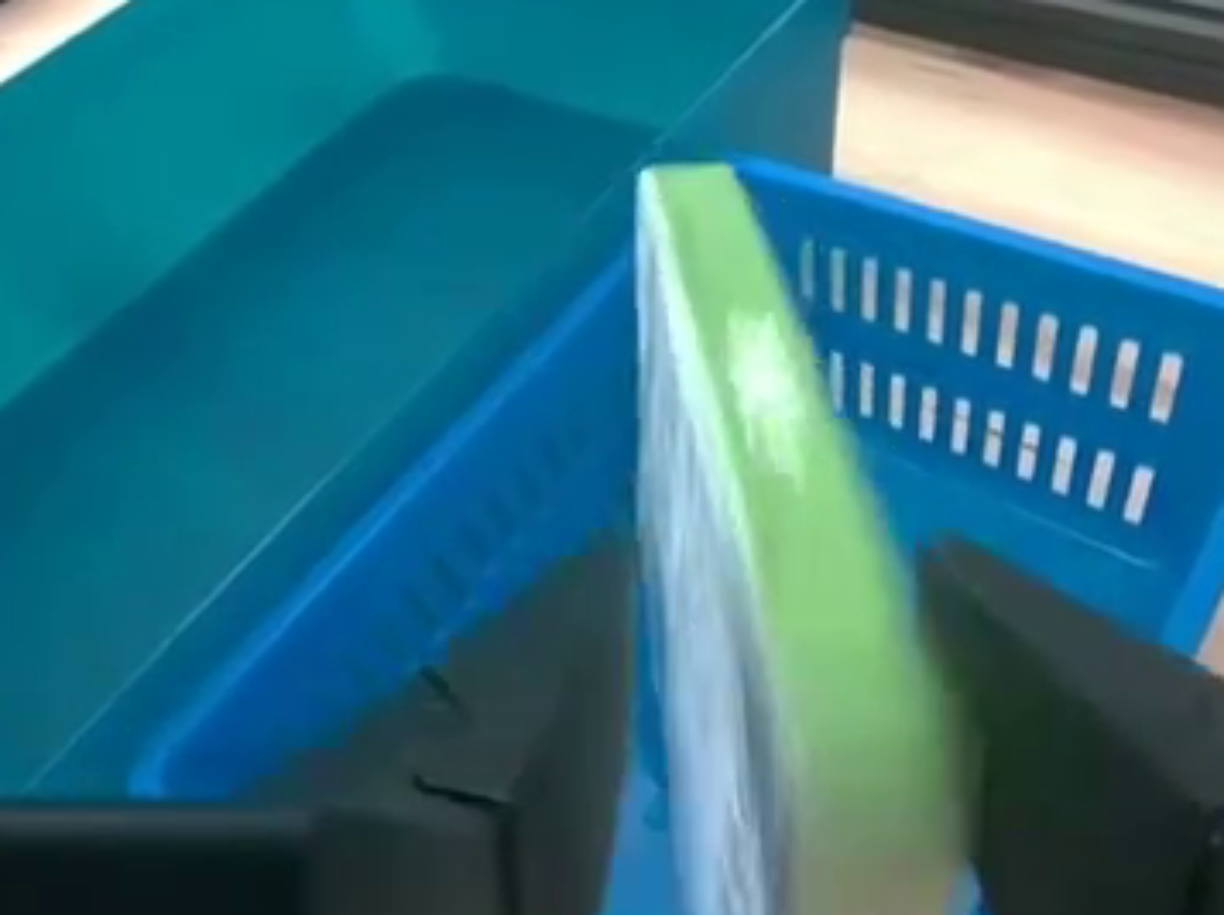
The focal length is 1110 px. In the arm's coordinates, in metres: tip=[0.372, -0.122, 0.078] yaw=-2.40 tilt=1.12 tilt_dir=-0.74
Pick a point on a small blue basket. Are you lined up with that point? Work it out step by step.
Small blue basket: pixel (1068, 388)
Spot straight below the gripper: (779, 573)
Gap right in the image ~ 0.049 m
Gap up in the image ~ 0.074 m
Image right, in the arm's axes = (cos(yaw), sin(yaw)) = (cos(-2.40), sin(-2.40)) = (-0.737, -0.675)
Image up, in the arm's axes = (-sin(yaw), cos(yaw)) = (0.675, -0.737)
Move = gap right * image right + gap up * image up = 0.049 * (-0.737, -0.675) + 0.074 * (0.675, -0.737) = (0.014, -0.088) m
Goal = tip + move = (0.372, -0.122) + (0.014, -0.088) = (0.386, -0.210) m
Length of the move = sqrt(0.014**2 + (-0.088)**2) = 0.089 m
Lined up (within 0.02 m)? 0.089 >= 0.02, so no
